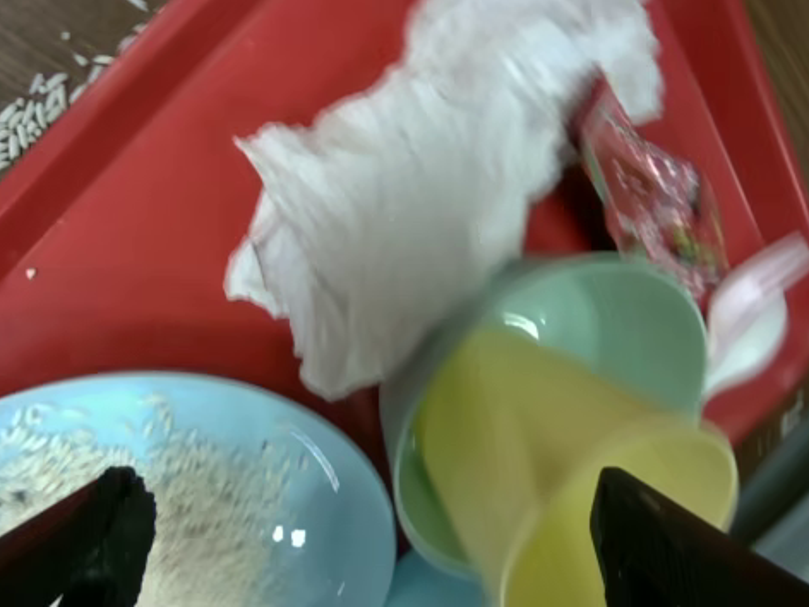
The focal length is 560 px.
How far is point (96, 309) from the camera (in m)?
0.164
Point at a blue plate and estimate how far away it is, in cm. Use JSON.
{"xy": [328, 537], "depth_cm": 21.7}
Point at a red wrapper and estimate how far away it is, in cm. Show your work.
Location: (655, 192)
Endpoints: (611, 234), (681, 159)
Size in pixels = sqrt((681 - 611)**2 + (234 - 159)**2) = 103 px
Real size ~ 3.4 cm
Distance = focal length * real size / size in pixels = 560 * 3.4 / 103 = 18.5 cm
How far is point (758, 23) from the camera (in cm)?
21.0
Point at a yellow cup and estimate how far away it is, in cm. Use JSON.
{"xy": [527, 424], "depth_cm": 14.1}
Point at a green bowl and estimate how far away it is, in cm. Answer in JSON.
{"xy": [602, 309], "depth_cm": 21.0}
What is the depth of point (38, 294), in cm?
15.7
